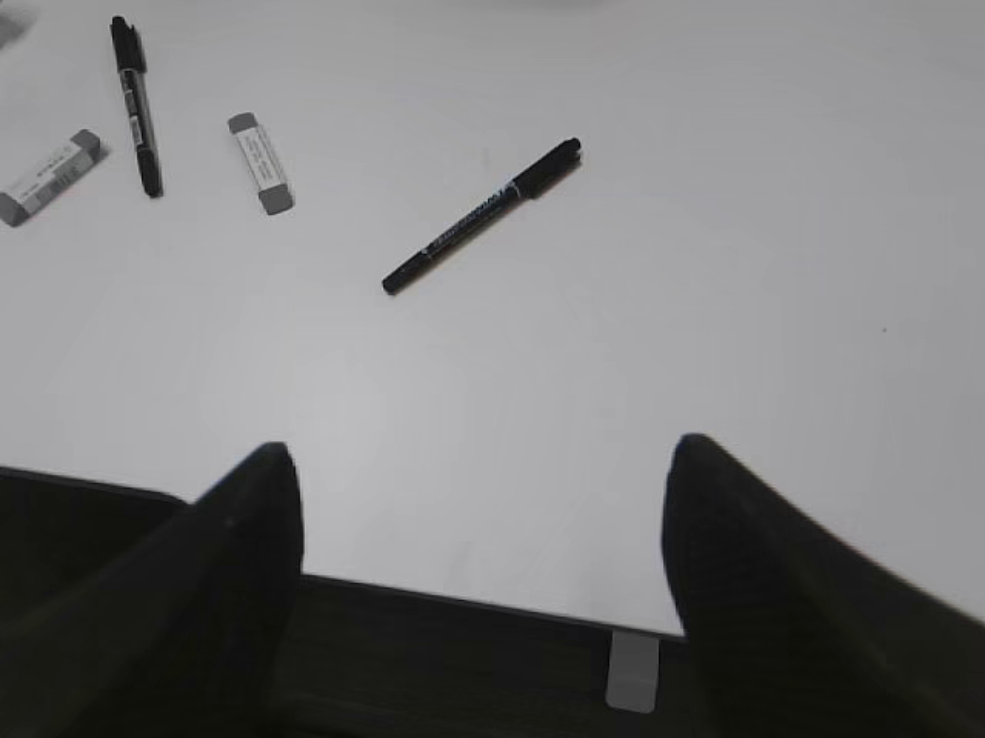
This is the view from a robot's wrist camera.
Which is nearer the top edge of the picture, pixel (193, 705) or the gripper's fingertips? The gripper's fingertips are closer to the top edge than pixel (193, 705).
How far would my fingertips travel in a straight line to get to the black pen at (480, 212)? The fingertips are 28.7 cm from the black pen at (480, 212).
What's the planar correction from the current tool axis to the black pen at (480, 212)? To line the gripper up with the black pen at (480, 212) in its own frame, it should move 0.2 cm to the right and 2.9 cm down.
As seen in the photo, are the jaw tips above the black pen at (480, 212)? No.
